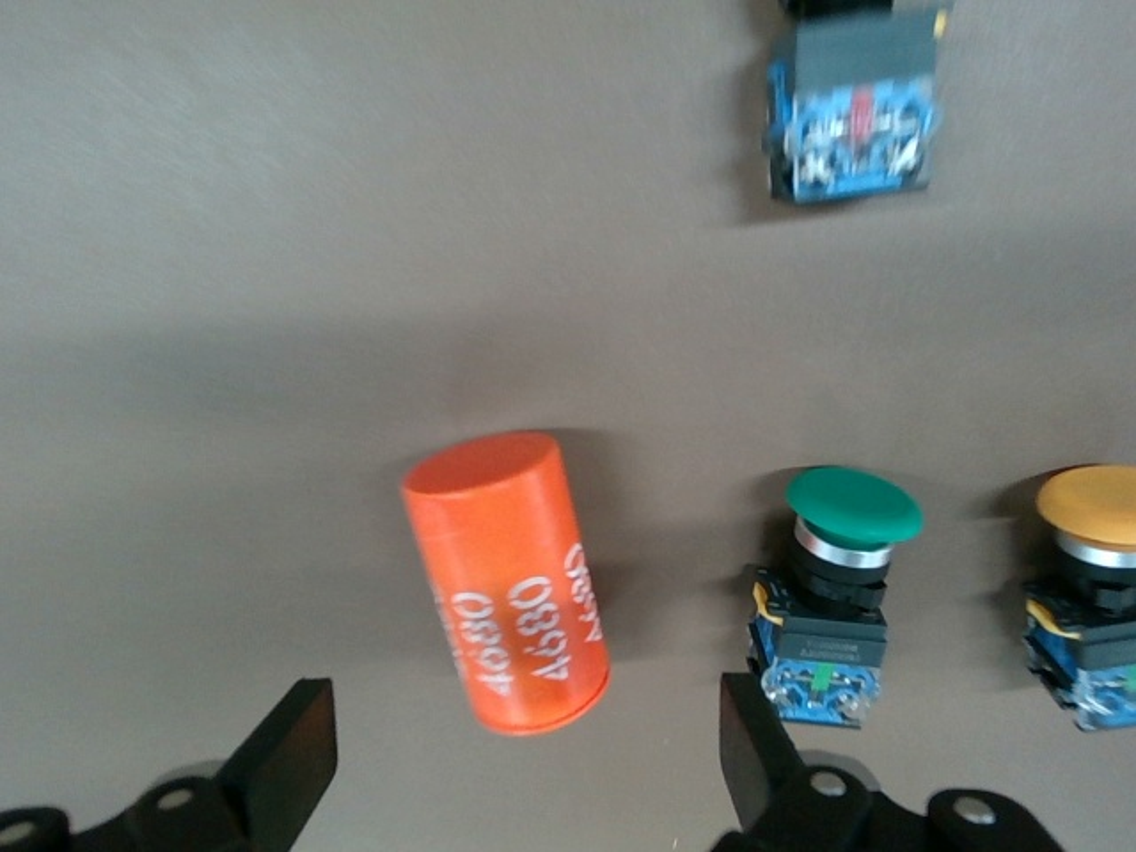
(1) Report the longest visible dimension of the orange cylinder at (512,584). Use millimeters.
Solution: It's about 90 mm long.
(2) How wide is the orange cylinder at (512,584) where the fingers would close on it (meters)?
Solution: I'd say 0.045 m.
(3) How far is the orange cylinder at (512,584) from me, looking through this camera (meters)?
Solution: Roughly 0.188 m.
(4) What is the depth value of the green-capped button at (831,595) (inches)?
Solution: 8.0 in from the camera.
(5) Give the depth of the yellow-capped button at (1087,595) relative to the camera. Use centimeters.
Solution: It's about 20.6 cm away.
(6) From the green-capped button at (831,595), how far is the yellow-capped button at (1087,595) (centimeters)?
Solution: Estimated: 7.9 cm.
